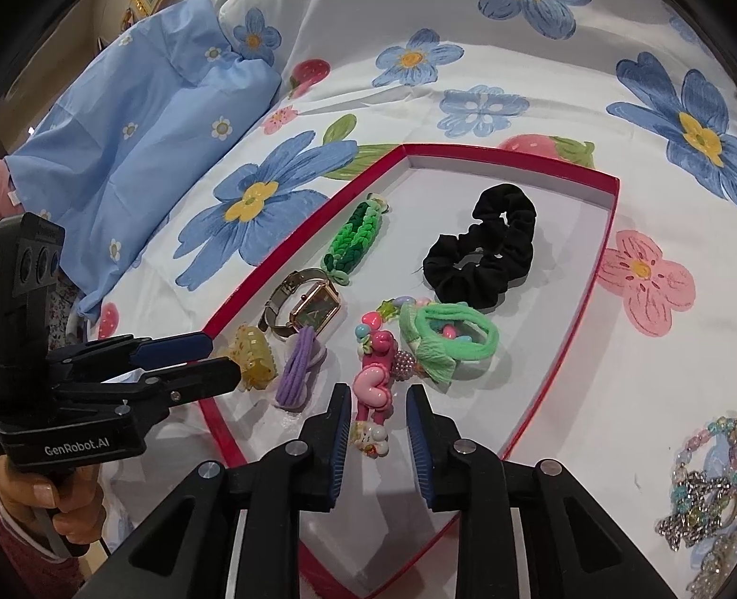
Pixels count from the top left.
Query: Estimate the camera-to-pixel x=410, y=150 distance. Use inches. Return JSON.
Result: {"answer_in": 10.6}
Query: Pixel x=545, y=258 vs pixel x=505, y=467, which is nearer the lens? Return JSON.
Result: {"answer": "pixel x=505, y=467"}
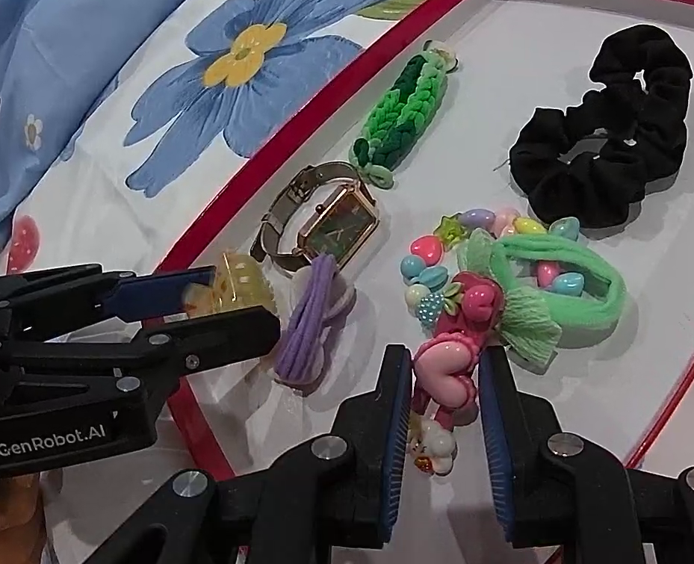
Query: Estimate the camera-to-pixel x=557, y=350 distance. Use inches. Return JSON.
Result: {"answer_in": 5.0}
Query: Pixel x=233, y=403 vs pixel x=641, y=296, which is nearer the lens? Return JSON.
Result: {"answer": "pixel x=641, y=296"}
